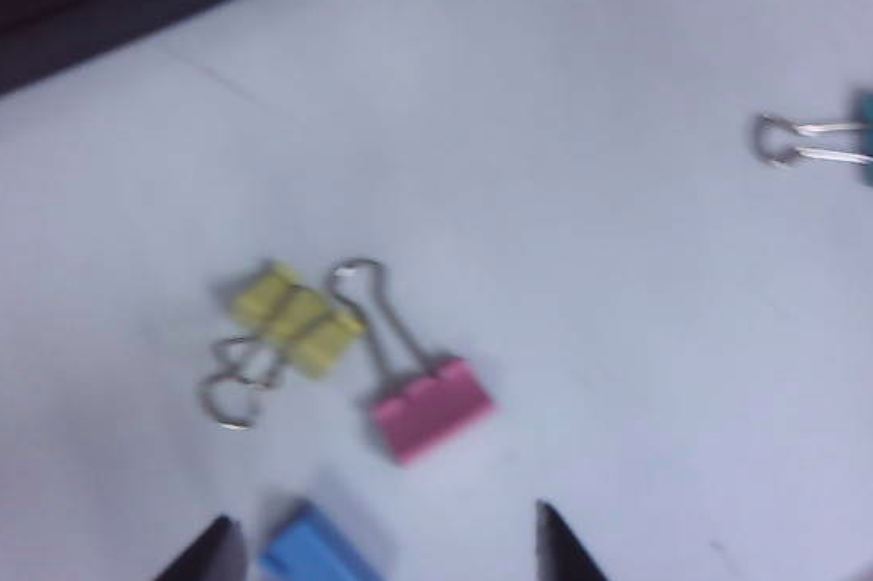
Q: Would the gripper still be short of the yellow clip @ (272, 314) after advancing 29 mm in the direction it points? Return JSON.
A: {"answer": true}
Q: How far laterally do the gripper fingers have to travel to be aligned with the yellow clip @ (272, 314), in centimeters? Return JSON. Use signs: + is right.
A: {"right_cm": -3.3}
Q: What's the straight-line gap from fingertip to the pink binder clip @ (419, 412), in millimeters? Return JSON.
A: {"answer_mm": 67}
